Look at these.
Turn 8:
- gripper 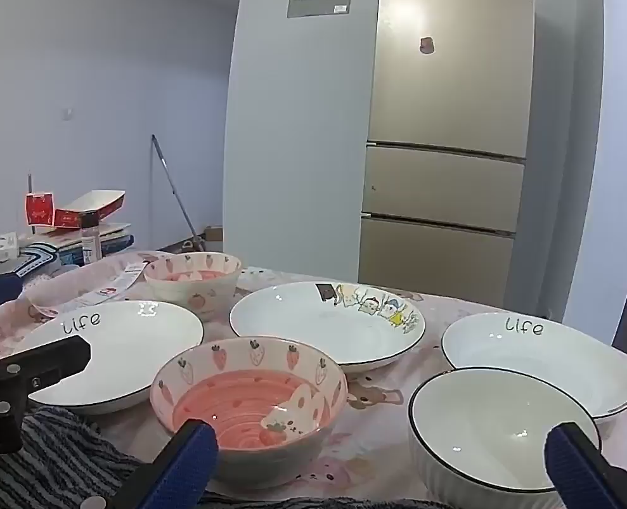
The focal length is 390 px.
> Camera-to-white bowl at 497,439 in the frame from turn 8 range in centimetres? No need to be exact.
About 22 cm.
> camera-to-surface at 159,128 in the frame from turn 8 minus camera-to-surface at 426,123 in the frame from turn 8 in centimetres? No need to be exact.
About 191 cm.
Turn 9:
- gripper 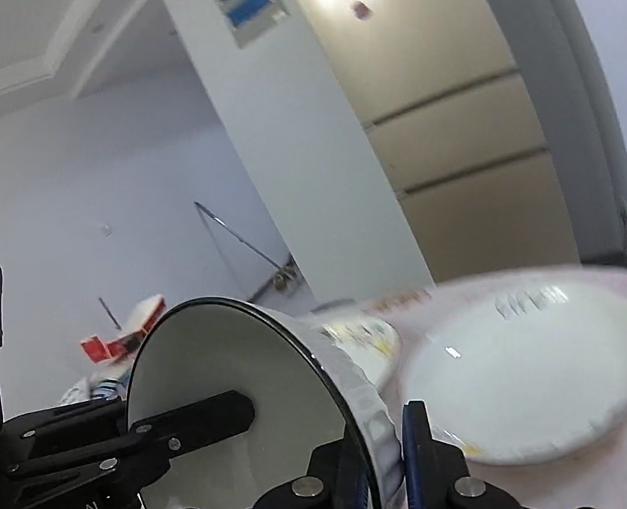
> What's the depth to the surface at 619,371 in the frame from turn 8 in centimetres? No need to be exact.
About 29 cm.
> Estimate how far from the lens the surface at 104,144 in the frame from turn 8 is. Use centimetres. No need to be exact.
About 260 cm.
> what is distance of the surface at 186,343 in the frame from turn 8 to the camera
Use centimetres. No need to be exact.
About 36 cm.
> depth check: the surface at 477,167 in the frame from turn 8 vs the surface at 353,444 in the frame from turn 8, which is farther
The surface at 477,167 in the frame from turn 8.
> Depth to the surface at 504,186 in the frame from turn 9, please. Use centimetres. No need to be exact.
About 107 cm.
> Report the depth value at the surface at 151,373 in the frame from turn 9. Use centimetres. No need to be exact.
About 15 cm.
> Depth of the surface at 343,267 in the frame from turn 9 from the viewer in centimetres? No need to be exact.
About 217 cm.
